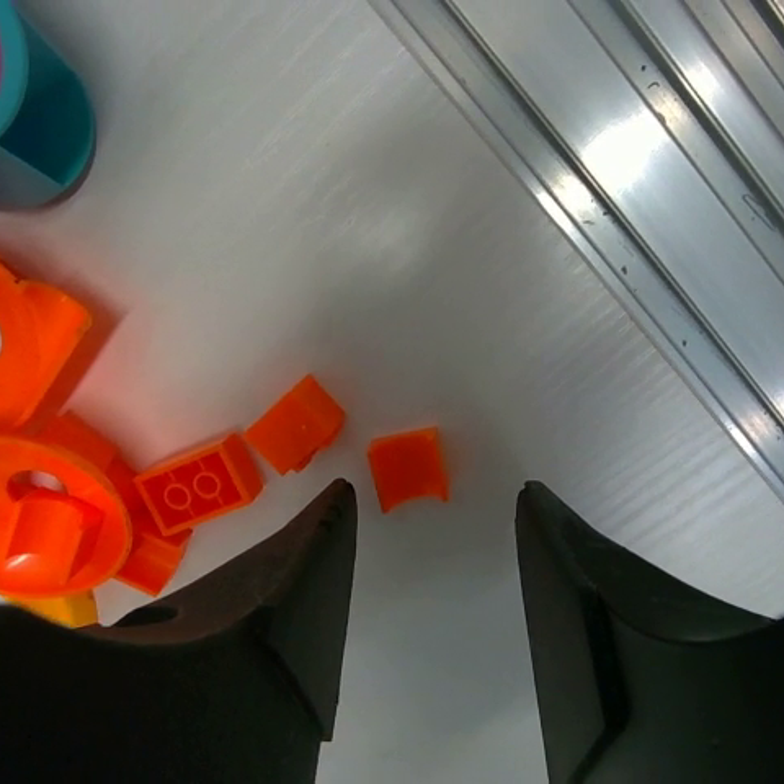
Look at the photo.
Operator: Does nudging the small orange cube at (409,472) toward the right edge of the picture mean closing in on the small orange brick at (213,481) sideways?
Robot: no
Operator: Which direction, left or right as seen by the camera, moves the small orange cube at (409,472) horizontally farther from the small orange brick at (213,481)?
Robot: right
